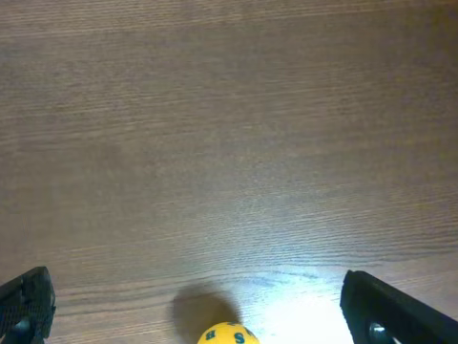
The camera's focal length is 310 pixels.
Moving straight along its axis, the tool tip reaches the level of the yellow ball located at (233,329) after 13.1 cm.
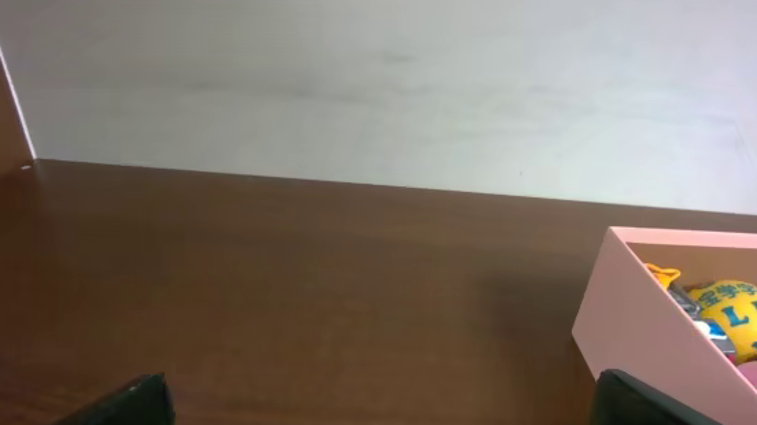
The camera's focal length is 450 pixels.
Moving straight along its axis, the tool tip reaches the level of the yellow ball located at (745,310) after 18.5 cm.
